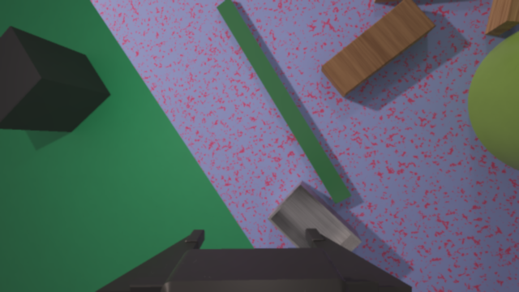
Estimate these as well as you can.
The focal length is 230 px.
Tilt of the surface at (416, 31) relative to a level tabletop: 0 deg
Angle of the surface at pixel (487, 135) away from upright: 2 deg
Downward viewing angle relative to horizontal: 77 deg
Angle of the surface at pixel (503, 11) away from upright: 0 deg
